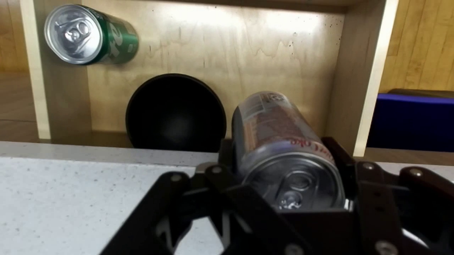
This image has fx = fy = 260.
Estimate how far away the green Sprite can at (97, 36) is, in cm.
27.6
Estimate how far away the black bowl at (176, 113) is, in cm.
31.0
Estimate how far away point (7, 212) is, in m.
0.24
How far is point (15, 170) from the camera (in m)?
0.23
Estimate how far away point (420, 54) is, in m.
1.01
